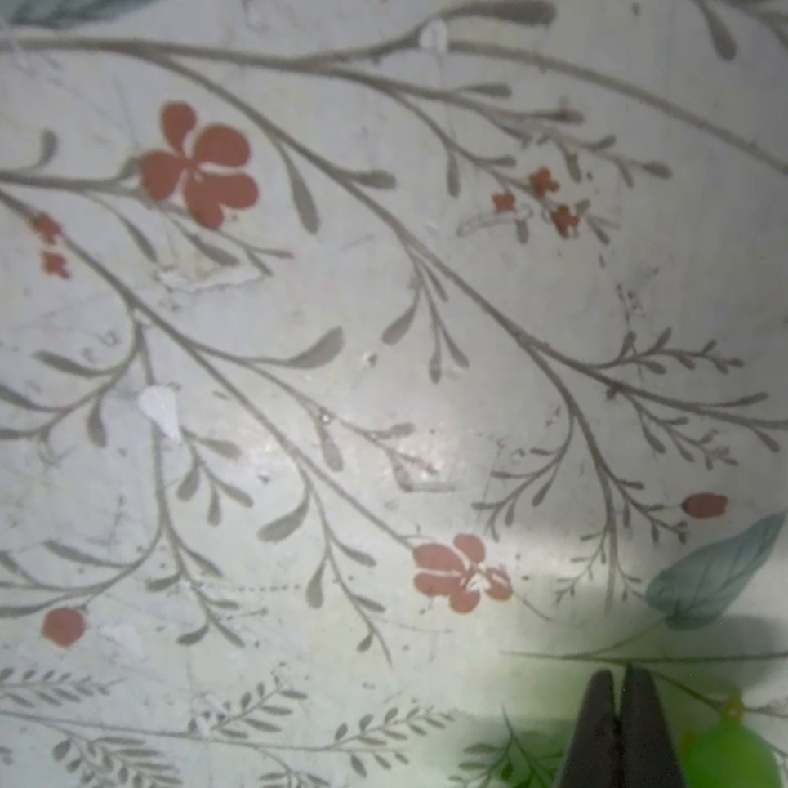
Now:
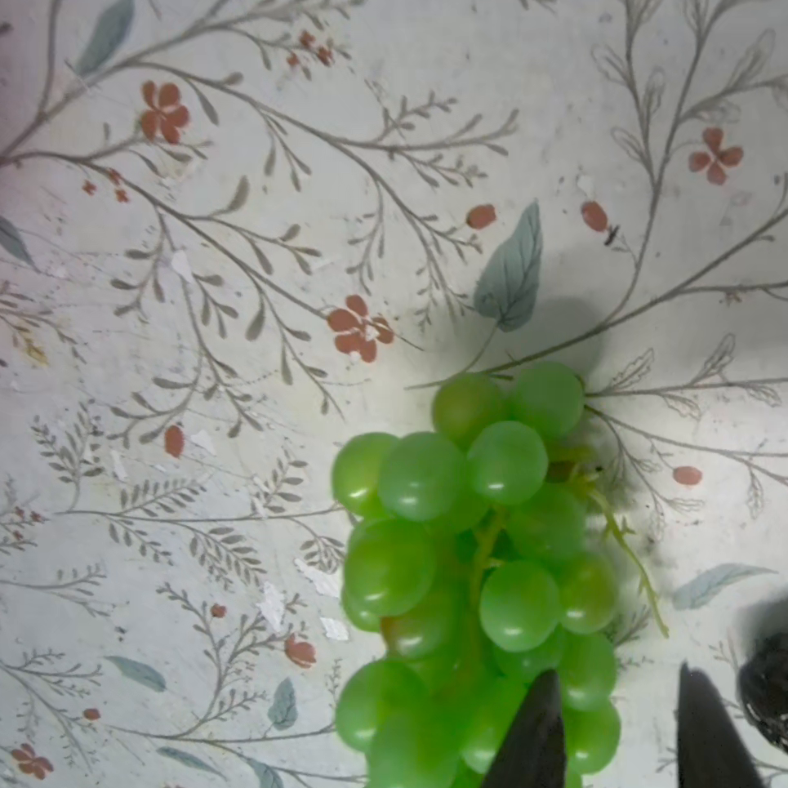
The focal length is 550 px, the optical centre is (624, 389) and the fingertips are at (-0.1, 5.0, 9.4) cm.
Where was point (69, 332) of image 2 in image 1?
out of view
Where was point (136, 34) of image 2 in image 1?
[181, 7]
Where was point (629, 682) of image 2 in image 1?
out of view
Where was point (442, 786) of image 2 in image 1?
out of view
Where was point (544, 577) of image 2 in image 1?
out of view
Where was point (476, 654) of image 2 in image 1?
out of view
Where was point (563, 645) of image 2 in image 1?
out of view
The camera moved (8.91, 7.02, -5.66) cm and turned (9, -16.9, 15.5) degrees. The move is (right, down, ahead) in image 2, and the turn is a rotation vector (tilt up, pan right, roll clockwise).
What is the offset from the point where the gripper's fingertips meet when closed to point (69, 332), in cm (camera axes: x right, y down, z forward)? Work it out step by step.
Same point in image 1: out of view, so can't triangulate
Depth by eye ≈ 17.5 cm
Right of the camera = (x - centre x) * depth / focal length = (69 - 624) * 17.5 / 550 = -17.7 cm
Down from the camera = (y - centre y) * depth / focal length = (332 - 389) * 17.5 / 550 = -1.8 cm
From the fingertips = (right, down, depth) - fingertips = (-17.7, -1.8, 17.5) - (-0.1, 5.0, 9.4) = (-17.6, -6.8, 8.1) cm
Would the fingertips close on that exact spot? no
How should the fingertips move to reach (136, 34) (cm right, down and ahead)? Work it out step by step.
Same point in image 1: (181, 7)
Lens distortion: small
Without the rotation = (181, 7) rotated by (-9, 16.9, -15.5) degrees = (368, 253)
Shift in x = 368 - 136 = 232 px
Pixels from centre = 368 - 624 = -256 px
Depth = (focal length * move right - pixels from centre * move ahead) / shift = (550 * 8.91 - (-256) * (-5.66)) / 232 = (4900.5 - 1448.96) / 232 = 3451.54 / 232 = 14.9 cm
Right of the camera ≈ -13.2 cm
Down from the camera ≈ -9.0 cm
From the fingertips = (right, down, depth) - fingertips = (-13.2, -9.0, 14.9) - (-0.1, 5.0, 9.4) = (-13.1, -14.0, 5.5) cm
Would the fingertips close on that exact spot? no
